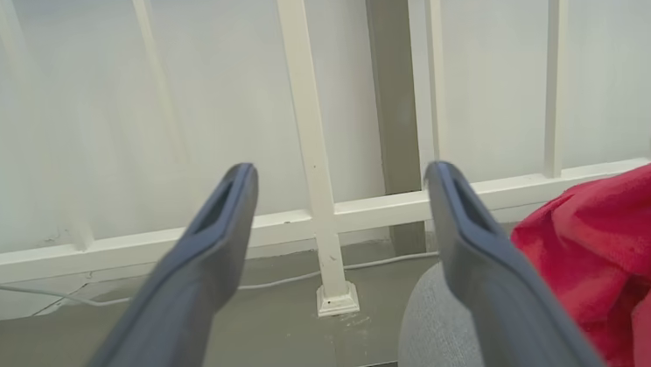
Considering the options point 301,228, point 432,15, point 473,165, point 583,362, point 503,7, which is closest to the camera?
point 583,362

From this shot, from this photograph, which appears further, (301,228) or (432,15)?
(301,228)

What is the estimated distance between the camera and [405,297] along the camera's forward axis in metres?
0.78

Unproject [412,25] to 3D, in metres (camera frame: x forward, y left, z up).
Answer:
(0.803, -0.169, 0.305)

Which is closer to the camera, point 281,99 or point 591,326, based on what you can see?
point 591,326

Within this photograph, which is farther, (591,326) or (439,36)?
(439,36)

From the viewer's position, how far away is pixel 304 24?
1.954 feet

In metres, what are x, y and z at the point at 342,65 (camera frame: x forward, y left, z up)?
(0.888, -0.037, 0.251)

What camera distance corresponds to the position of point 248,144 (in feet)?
3.04

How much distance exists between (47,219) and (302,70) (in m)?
0.71

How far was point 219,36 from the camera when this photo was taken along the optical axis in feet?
2.74

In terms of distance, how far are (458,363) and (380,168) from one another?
66.4 cm

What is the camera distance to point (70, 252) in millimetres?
721

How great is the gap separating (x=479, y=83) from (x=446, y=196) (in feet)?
2.88

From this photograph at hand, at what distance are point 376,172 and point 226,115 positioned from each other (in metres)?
0.36

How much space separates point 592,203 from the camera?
0.25m

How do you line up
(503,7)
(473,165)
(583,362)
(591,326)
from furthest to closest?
(473,165) → (503,7) → (591,326) → (583,362)

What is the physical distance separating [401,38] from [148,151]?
0.58 metres

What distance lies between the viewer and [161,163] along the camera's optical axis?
0.93m

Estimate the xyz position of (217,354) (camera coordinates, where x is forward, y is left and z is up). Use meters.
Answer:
(0.727, 0.176, -0.277)

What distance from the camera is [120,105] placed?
881 millimetres

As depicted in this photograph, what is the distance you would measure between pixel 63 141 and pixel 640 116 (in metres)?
1.27

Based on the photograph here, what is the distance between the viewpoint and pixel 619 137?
37.50 inches
